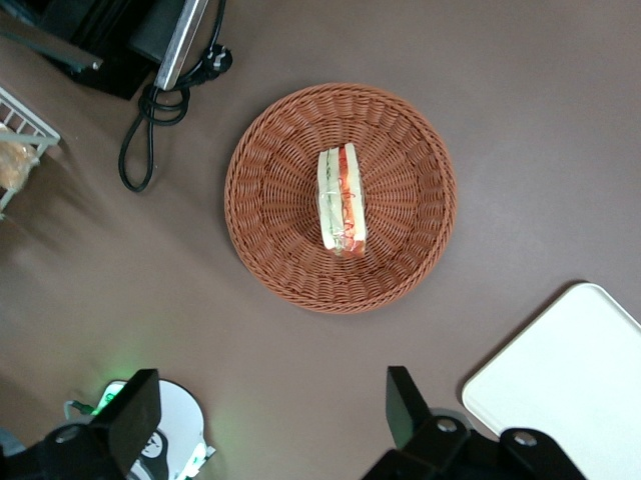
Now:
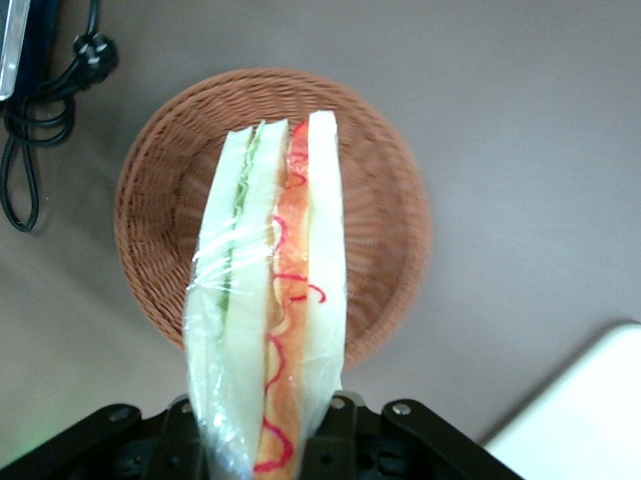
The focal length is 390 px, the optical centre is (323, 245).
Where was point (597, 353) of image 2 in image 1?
[558, 302]
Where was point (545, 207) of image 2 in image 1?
[530, 196]
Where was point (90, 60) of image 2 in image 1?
[215, 64]
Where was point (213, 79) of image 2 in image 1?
[314, 88]
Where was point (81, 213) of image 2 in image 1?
[183, 179]
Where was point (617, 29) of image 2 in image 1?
[582, 80]
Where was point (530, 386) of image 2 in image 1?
[511, 326]
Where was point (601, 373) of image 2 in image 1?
[560, 316]
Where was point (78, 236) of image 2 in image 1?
[178, 198]
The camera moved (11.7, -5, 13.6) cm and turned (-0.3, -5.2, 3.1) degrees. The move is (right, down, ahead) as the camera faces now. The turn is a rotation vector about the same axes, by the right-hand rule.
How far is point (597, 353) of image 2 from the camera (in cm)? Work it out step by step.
Match in image 1: (558, 302)
Lens distortion: small
With the camera's turn undone = (558, 302) rotated by (0.3, 5.2, -3.1) degrees = (612, 289)
Parallax in y = 289 - 353 = -64 px
Pixels from centre = 289 - 245 = 44 px
Depth = (focal length · move down - pixels from centre · move ahead) / parallax = (390 · (-5) - 44 · 13.6) / (-64) = (-1950 - 598.4) / (-64) = -2548.4 / (-64) = 39.8 cm
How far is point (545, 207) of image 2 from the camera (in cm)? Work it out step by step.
Match in image 1: (530, 196)
Lens distortion: small
With the camera's turn undone = (530, 196) rotated by (0.3, 5.2, -3.1) degrees = (575, 178)
Parallax in x = 575 - 545 = 30 px
Pixels from centre = 575 - 323 = 252 px
Depth = (focal length · move right - pixels from centre · move ahead) / parallax = (390 · 11.7 - 252 · 13.6) / 30 = (4563 - 3427.2) / 30 = 1135.8 / 30 = 37.9 cm
